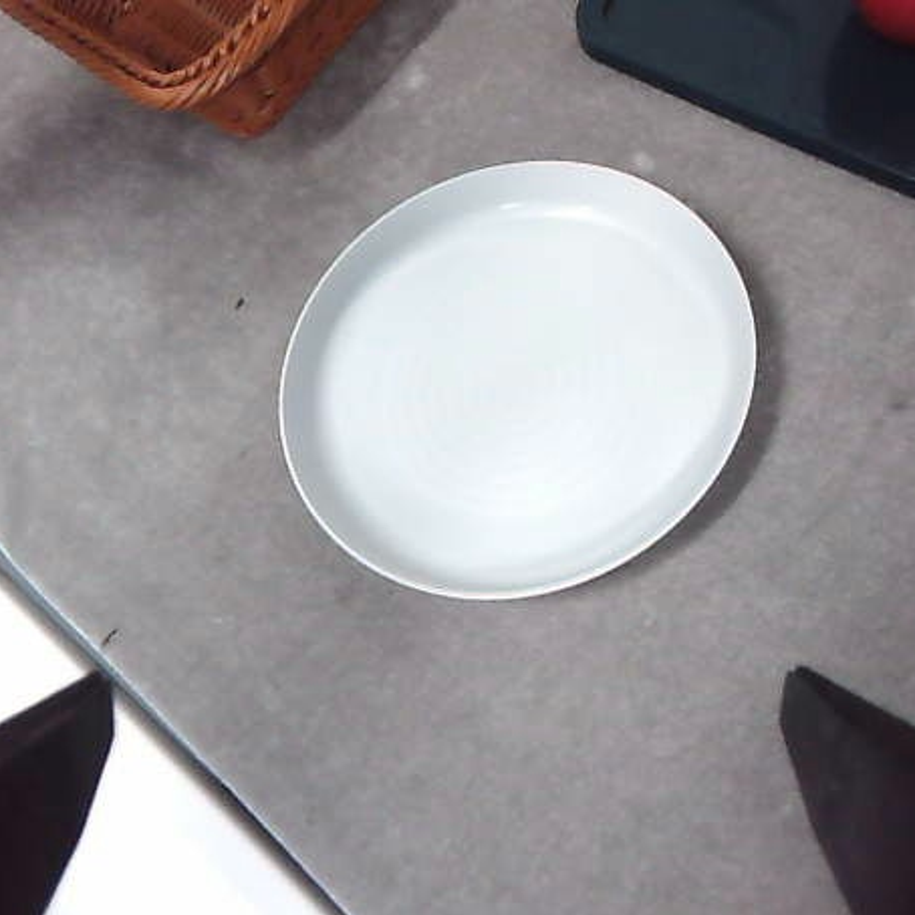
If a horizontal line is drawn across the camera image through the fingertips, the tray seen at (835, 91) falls above it.
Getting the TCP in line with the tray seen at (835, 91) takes 6.1 inches to the right and 3.4 inches up.
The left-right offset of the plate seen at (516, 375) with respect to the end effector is 1.1 inches to the right.
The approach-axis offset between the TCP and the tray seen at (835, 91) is 11.6 inches.
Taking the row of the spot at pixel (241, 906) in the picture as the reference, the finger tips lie above it.
